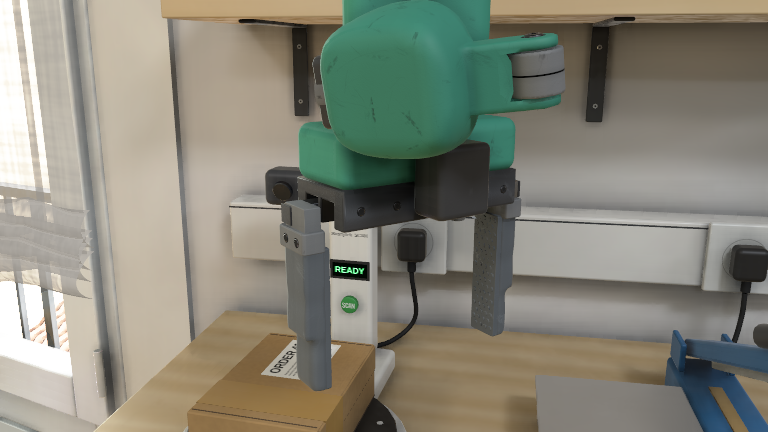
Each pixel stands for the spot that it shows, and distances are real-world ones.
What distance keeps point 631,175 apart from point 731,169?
0.379 ft

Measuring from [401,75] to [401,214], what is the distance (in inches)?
3.34

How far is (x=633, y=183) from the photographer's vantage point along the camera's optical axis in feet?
2.784

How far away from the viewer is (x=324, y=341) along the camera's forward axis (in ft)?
1.105

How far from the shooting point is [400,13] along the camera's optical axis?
27.1 centimetres

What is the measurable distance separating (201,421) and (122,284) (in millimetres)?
588

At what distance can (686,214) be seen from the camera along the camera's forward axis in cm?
83.5

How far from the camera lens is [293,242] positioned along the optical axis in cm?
32.5

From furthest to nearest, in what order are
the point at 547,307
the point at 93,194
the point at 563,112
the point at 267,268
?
the point at 93,194, the point at 267,268, the point at 547,307, the point at 563,112

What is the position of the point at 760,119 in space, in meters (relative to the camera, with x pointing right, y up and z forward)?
(0.447, 0.115, 0.804)

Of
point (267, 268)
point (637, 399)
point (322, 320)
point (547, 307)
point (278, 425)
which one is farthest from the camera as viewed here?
point (267, 268)

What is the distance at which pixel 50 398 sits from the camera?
1.174 m

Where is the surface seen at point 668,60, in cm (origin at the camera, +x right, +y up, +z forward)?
(33.9, 18.5, 80.7)

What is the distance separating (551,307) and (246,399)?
489 millimetres

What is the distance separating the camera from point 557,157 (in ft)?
2.815

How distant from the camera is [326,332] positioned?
1.105 feet

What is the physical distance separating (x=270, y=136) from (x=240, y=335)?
270 mm

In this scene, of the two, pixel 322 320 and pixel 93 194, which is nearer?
pixel 322 320

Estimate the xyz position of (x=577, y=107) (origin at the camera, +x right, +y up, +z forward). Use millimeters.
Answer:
(240, 135, 839)

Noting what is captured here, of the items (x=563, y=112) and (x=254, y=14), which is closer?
(x=254, y=14)

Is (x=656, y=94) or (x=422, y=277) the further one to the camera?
(x=422, y=277)

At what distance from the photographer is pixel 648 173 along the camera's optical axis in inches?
33.16

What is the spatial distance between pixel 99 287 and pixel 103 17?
41.2cm
